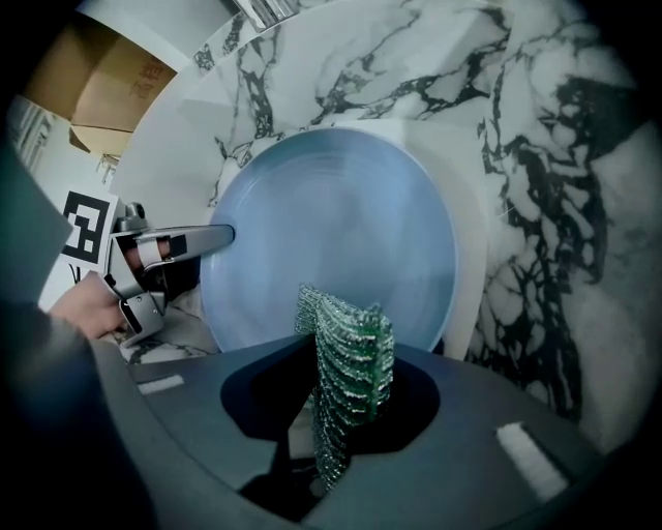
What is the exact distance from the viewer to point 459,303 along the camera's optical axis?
0.101 metres

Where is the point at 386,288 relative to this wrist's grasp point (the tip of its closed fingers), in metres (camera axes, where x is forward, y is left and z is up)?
(0.011, -0.050, 0.030)

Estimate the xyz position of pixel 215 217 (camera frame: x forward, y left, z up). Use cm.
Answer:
(16.1, 14.2, 5.0)

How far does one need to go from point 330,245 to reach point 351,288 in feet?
0.136

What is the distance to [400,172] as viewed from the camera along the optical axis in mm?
106

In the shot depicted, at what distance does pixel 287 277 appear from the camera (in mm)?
148

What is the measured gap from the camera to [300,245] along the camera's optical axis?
0.148 metres

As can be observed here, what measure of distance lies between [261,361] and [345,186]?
145 millimetres

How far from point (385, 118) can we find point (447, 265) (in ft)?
0.572

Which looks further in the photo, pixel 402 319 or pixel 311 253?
pixel 311 253

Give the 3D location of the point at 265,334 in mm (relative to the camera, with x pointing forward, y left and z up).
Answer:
(147, 70, -80)

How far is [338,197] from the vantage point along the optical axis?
0.139m

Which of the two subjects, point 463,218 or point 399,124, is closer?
point 463,218

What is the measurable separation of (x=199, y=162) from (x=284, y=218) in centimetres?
22.4

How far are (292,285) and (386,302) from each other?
87 mm

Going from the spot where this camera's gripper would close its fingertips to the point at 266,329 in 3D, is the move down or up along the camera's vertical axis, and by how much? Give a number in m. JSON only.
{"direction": "down", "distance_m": 0.022}

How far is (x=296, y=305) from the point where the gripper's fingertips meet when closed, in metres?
0.045

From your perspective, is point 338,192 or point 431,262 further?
point 338,192

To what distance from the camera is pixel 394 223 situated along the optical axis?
4.63 inches

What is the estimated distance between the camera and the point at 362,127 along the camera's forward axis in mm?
149

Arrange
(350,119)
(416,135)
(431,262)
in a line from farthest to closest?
(350,119) > (416,135) > (431,262)

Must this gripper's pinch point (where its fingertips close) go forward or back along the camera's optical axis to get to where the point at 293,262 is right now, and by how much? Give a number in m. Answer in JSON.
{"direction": "forward", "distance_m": 0.042}

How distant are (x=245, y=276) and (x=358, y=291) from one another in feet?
0.415

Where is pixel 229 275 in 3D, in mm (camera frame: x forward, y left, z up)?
(165, 123, -21)

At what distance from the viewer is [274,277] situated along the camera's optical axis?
153 millimetres

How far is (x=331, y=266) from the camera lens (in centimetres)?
13.5

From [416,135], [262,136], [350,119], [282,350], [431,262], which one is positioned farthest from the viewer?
[262,136]
